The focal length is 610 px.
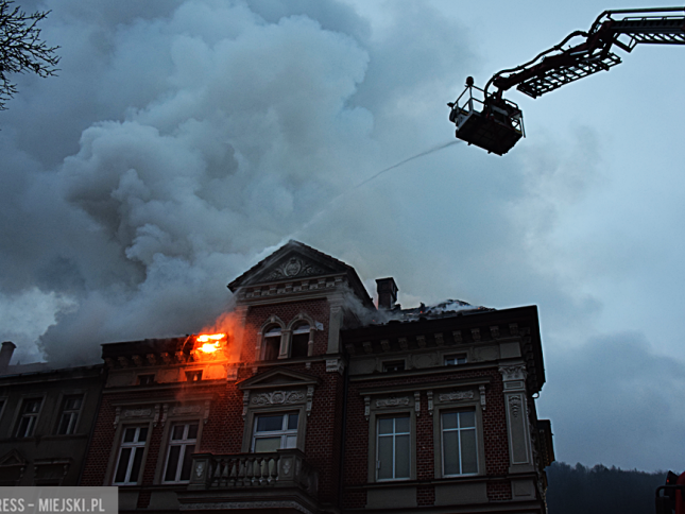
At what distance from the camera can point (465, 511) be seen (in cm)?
1619

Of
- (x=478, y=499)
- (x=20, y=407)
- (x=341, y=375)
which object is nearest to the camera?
(x=478, y=499)

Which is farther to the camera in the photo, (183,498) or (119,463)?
(119,463)

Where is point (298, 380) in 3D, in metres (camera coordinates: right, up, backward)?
(-1.39, -3.97, -19.61)

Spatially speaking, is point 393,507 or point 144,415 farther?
point 144,415

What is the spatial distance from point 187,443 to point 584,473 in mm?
50918

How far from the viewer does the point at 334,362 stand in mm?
19531

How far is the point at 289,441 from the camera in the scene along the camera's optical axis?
62.3 ft

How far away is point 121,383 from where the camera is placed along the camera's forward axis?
22.2m

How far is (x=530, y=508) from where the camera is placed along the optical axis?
51.6 ft

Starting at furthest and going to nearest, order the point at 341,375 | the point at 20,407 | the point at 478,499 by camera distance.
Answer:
the point at 20,407 → the point at 341,375 → the point at 478,499

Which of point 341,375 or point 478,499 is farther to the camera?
point 341,375

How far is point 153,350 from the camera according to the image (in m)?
22.0

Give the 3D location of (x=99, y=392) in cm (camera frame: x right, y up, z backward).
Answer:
(-880, -491, -2245)

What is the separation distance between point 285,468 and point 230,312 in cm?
705

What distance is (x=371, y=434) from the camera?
1846 cm

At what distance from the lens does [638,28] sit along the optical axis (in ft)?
52.2

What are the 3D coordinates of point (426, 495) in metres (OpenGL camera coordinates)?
(2.34, -6.64, -16.91)

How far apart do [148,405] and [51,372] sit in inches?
181

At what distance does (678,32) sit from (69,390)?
2261cm

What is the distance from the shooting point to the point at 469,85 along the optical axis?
1862 cm

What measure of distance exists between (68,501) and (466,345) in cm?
1389

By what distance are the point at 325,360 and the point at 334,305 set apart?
1.99 metres
